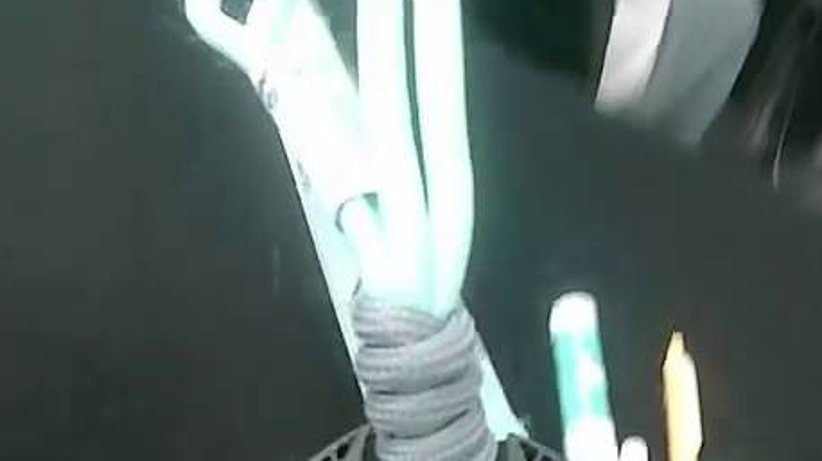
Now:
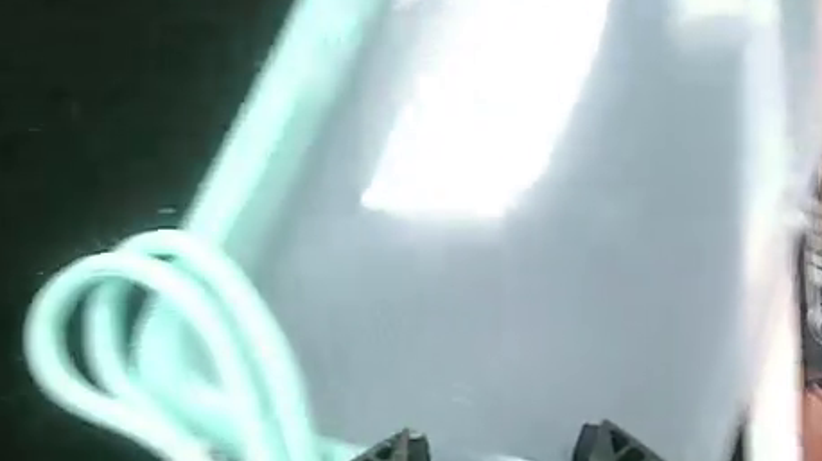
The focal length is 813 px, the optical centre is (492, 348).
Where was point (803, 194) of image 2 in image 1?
out of view
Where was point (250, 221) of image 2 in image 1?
out of view
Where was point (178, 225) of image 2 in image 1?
out of view
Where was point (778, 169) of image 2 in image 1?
out of view
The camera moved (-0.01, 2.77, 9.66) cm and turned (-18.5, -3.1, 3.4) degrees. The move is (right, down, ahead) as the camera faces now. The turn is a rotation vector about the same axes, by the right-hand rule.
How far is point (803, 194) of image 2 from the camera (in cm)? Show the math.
In image 1: out of view, so can't triangulate
Depth by eye ≈ 21.6 cm
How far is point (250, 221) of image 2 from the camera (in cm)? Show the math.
In image 1: out of view, so can't triangulate
Depth by eye ≈ 19.3 cm
